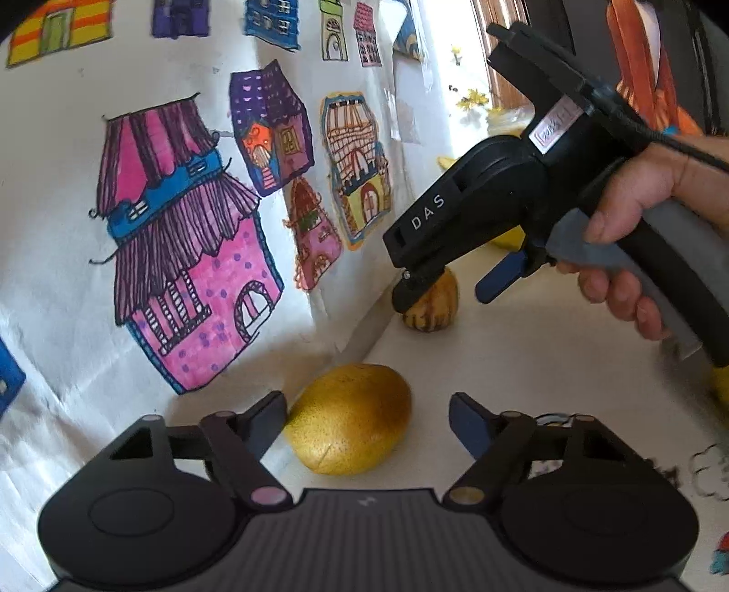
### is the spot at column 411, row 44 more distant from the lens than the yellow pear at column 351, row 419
yep

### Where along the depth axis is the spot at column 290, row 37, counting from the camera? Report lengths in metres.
about 0.135 metres

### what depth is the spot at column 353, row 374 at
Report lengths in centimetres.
about 16.2 centimetres

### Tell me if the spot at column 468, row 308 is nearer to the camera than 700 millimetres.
yep

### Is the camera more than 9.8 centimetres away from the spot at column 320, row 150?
yep

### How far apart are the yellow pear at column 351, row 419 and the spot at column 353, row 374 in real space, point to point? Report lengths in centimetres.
about 2.5 centimetres

